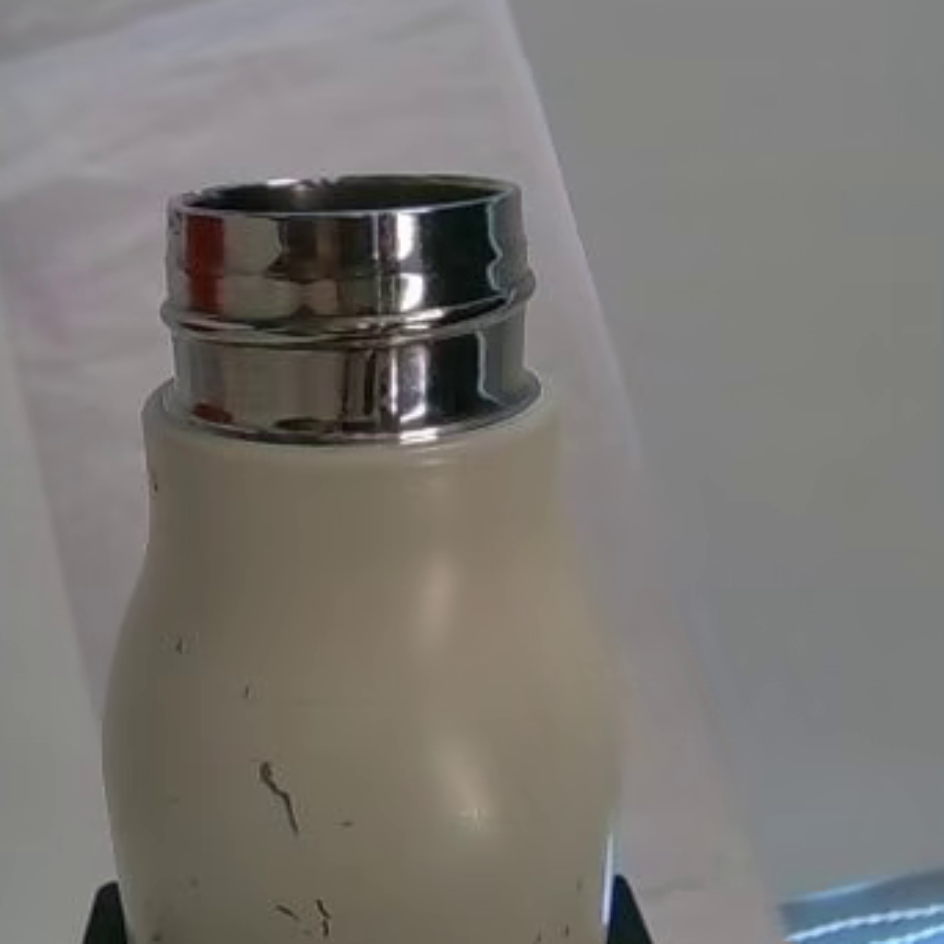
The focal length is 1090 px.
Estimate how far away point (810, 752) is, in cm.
71.3
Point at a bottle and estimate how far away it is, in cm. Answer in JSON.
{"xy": [362, 721], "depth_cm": 12.0}
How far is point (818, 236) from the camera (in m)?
0.65
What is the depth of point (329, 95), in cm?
61.8
